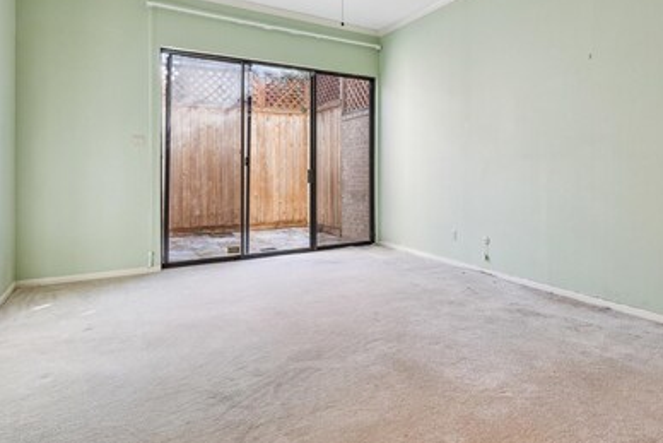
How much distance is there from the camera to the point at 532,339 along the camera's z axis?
2.62 m

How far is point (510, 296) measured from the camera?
348 cm

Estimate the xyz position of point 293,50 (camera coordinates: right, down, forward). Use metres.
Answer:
(-0.42, -2.02, 5.29)

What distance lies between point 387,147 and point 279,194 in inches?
61.4

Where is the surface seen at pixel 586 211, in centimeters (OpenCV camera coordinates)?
(192, -8, 319)

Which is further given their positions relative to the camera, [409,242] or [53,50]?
[409,242]

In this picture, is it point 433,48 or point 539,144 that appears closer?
point 539,144

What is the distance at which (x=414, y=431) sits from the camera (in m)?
1.79

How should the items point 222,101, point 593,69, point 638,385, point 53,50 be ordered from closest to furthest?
1. point 638,385
2. point 593,69
3. point 53,50
4. point 222,101

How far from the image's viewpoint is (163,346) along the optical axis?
2.84 m

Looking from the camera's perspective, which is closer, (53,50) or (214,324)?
(214,324)

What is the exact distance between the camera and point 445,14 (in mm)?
4576

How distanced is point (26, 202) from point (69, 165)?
44 cm

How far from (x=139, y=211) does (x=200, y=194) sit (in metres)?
0.77

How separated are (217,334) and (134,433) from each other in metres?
1.05

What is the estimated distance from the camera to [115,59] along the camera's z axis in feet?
14.7

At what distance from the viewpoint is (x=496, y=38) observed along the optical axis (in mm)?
3919

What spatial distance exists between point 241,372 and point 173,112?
3.33m

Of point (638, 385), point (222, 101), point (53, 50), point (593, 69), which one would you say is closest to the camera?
point (638, 385)

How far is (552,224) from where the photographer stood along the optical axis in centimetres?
348

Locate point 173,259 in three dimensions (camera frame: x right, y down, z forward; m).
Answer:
(-1.59, 0.36, 5.08)

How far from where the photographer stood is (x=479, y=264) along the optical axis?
4.34 m

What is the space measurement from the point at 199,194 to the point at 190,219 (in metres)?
0.33
